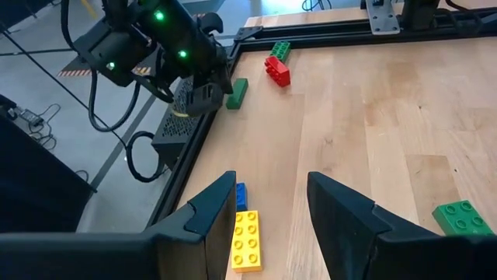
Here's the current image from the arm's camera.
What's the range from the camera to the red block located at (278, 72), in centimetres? 46.3
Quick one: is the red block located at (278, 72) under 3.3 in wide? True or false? true
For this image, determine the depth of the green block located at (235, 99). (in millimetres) 458
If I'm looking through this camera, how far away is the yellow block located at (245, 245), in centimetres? 27.9
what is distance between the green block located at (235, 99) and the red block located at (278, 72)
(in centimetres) 9.3
